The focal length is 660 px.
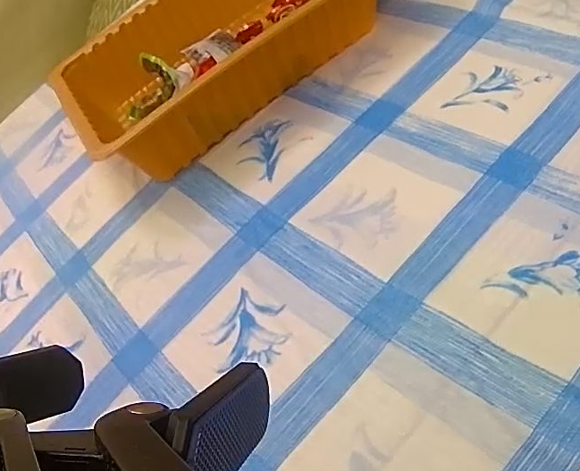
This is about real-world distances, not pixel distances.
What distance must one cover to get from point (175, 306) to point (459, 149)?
20.1 cm

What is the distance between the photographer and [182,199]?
482mm

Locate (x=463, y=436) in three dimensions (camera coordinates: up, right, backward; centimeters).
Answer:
(-9.0, 7.4, -28.0)

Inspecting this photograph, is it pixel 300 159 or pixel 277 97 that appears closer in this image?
pixel 300 159

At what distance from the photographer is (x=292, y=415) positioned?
0.328 m

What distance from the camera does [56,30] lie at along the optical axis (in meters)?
1.444

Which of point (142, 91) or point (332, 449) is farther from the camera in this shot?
point (142, 91)

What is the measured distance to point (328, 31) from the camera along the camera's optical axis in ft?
1.631

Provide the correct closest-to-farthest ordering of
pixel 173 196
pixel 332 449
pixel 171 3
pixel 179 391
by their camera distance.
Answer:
pixel 332 449, pixel 179 391, pixel 173 196, pixel 171 3

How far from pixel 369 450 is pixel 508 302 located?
9.9 centimetres

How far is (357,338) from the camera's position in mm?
341

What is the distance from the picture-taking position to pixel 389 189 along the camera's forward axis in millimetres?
400

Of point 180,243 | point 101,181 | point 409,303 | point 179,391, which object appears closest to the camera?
point 409,303

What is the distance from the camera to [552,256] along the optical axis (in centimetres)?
31.7

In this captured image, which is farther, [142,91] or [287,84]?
[142,91]

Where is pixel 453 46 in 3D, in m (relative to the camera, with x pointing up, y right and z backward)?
(0.139, 0.116, -0.464)

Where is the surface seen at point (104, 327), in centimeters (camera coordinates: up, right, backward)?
(-6.1, -12.6, -43.4)

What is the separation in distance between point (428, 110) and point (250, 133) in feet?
0.456

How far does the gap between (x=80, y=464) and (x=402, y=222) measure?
1.006ft

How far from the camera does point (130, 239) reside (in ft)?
1.578

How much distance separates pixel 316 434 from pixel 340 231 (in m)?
0.128

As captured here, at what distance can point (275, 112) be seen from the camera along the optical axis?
1.654 ft

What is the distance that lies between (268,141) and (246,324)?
157 mm
